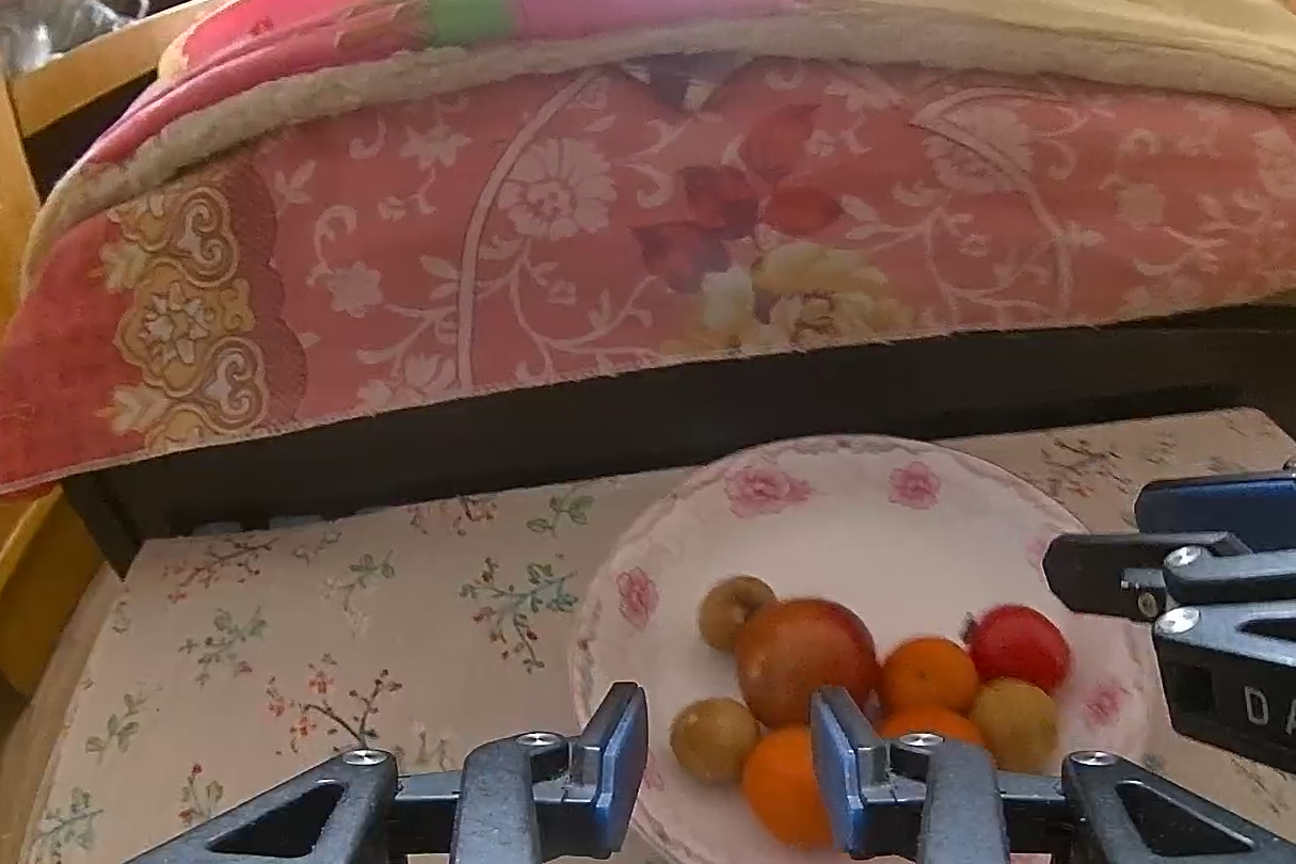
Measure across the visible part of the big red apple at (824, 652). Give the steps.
True size ≈ 4.2 cm
Edge pixels: (736, 678), (873, 639)
Apparent size = √((873 - 736)² + (678 - 639)²) = 142 px
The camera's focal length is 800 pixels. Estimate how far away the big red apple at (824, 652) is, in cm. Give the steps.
Depth = focal length · true size / apparent size = 800 · 4.2 / 142 = 23.7 cm
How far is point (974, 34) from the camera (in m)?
0.253
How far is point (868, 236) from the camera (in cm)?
29.2
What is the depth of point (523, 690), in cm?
26.6
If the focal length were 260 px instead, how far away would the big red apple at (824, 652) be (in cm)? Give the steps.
Depth = focal length · true size / apparent size = 260 · 4.2 / 142 = 7.7 cm
